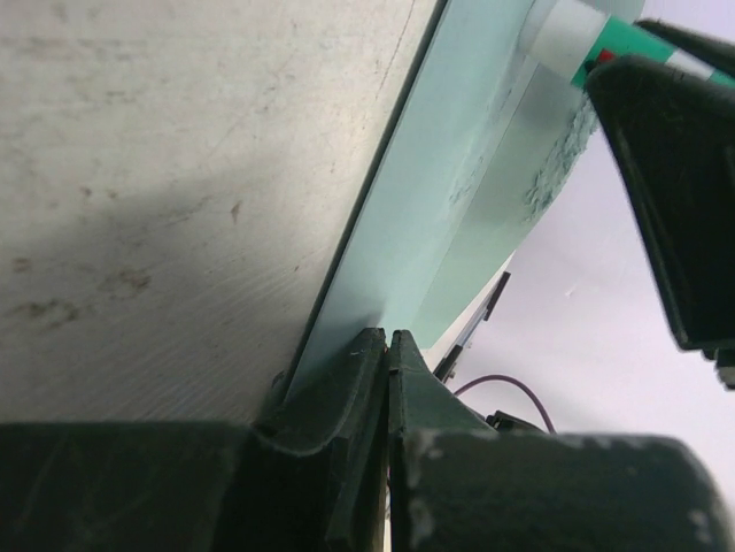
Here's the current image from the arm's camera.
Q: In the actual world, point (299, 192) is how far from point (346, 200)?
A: My estimate is 18 mm.
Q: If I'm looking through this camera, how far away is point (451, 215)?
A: That's 174 mm.
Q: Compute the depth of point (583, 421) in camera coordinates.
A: Around 774 mm.
